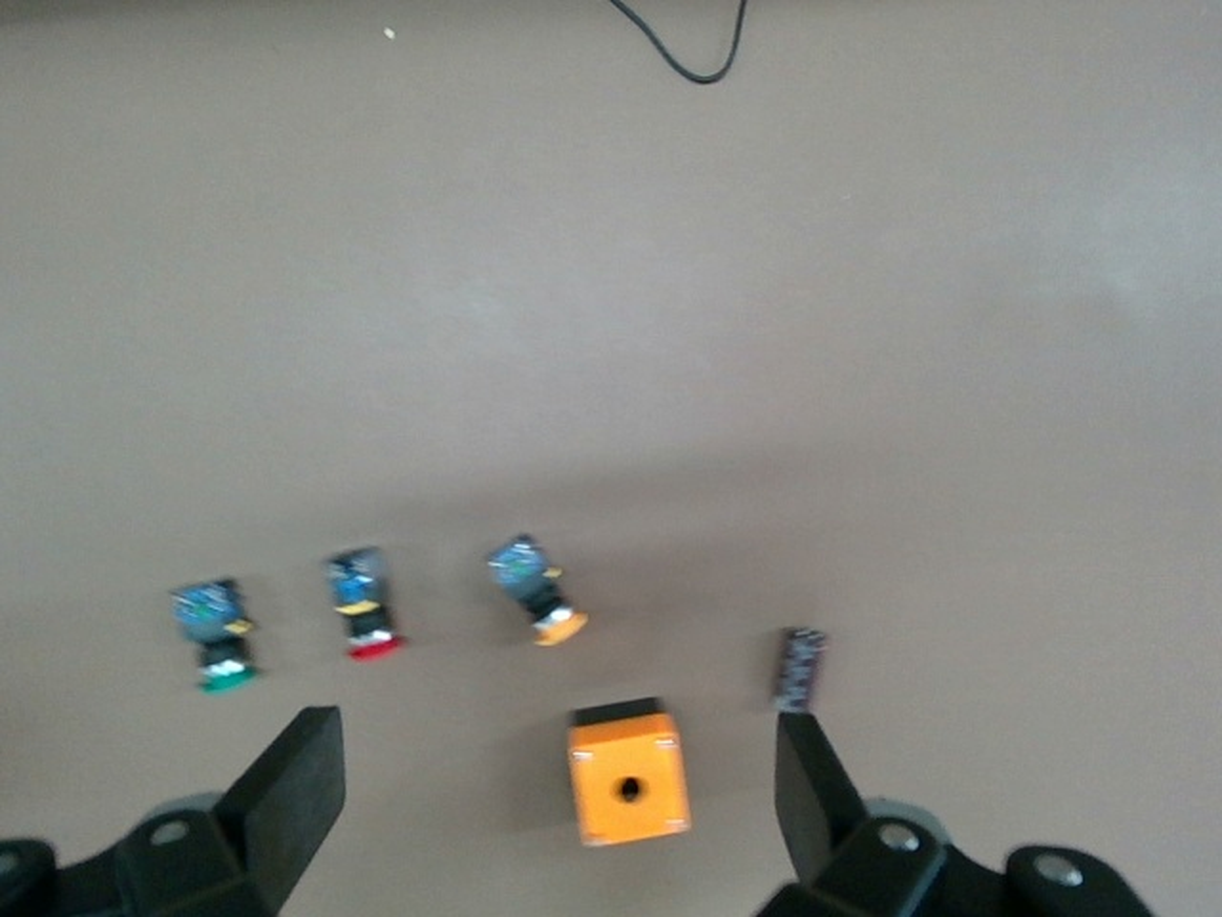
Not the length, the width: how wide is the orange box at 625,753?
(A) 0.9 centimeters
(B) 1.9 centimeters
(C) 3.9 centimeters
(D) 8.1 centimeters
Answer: (D) 8.1 centimeters
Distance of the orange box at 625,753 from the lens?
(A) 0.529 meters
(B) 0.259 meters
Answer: (A) 0.529 meters
